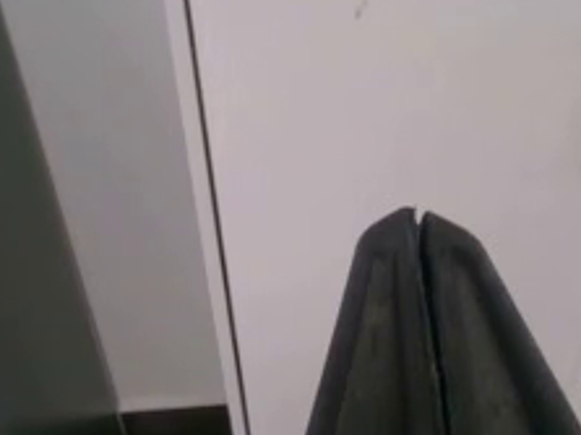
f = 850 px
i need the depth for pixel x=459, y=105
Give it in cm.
46.0 centimeters
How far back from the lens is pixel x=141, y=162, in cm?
80.6 centimeters
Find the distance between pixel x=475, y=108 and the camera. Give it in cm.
46.1 centimeters
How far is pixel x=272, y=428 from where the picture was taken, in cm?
63.4 centimeters
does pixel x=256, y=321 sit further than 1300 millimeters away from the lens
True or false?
False
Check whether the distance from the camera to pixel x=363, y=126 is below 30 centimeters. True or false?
False
